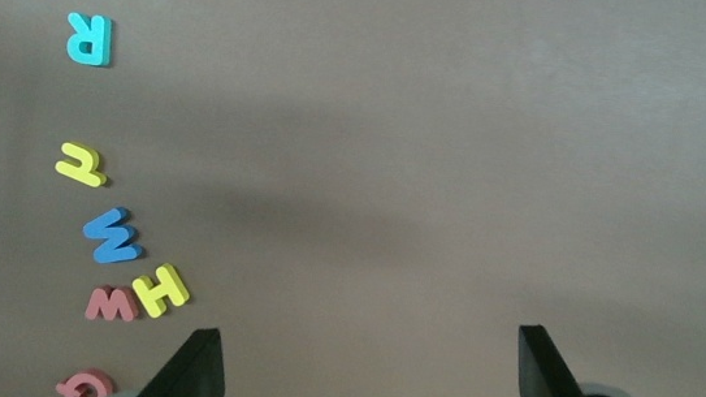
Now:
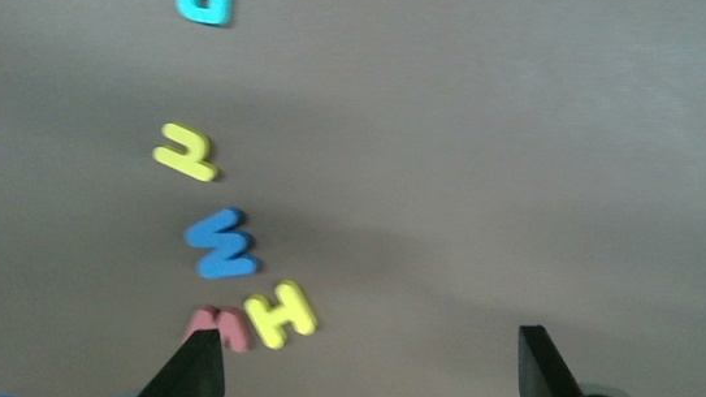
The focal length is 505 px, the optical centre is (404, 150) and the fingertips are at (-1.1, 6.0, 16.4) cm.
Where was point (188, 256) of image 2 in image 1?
[86, 246]
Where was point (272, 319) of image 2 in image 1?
[153, 294]
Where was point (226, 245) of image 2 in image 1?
[116, 237]
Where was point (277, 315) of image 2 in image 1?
[156, 291]
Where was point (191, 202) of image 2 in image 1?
[85, 204]
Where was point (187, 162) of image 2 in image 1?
[81, 172]
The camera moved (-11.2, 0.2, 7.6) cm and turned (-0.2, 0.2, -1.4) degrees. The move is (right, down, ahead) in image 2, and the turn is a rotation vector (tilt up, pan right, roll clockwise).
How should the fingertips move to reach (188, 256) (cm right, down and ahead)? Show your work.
In image 1: (86, 246)
Lens distortion: small
Without the rotation = (86, 246) rotated by (0.2, -0.2, 1.4) degrees = (81, 237)
Parallax in x = 81 - 188 = -107 px
Pixels from centre = 81 - 404 = -323 px
Depth = (focal length · move right - pixels from centre · move ahead) / parallax = (505 · (-11.2) - (-323) · 7.6) / (-107) = (-5656 - (-2454.8)) / (-107) = -3201.2 / (-107) = 29.9 cm
Right of the camera = (x - centre x) · depth / focal length = (188 - 404) · 29.9 / 505 = -12.8 cm
Down from the camera = (y - centre y) · depth / focal length = (256 - 150) · 29.9 / 505 = 6.3 cm
Offset = (right, down, depth) - fingertips = (-12.8, 6.3, 29.9) - (-1.1, 6.0, 16.4) = (-11.7, 0.3, 13.5) cm
Between the fingers? no
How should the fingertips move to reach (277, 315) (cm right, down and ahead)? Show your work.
In image 1: (156, 291)
Lens distortion: small
Without the rotation = (156, 291) rotated by (0.2, -0.2, 1.4) degrees = (151, 283)
Parallax in x = 151 - 277 = -126 px
Pixels from centre = 151 - 404 = -253 px
Depth = (focal length · move right - pixels from centre · move ahead) / parallax = (505 · (-11.2) - (-253) · 7.6) / (-126) = (-5656 - (-1922.8)) / (-126) = -3733.2 / (-126) = 29.6 cm
Right of the camera = (x - centre x) · depth / focal length = (277 - 404) · 29.6 / 505 = -7.4 cm
Down from the camera = (y - centre y) · depth / focal length = (315 - 150) · 29.6 / 505 = 9.7 cm
Offset = (right, down, depth) - fingertips = (-7.4, 9.7, 29.6) - (-1.1, 6.0, 16.4) = (-6.3, 3.7, 13.2) cm
Between the fingers? no
